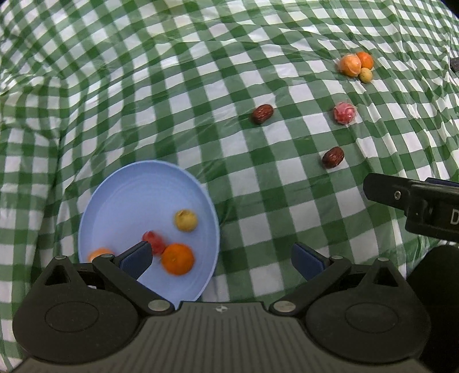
the small yellow fruit seen at [185, 219] physical width: 3 cm
the red fruit seen at [155, 238] distance to camera: 23 cm
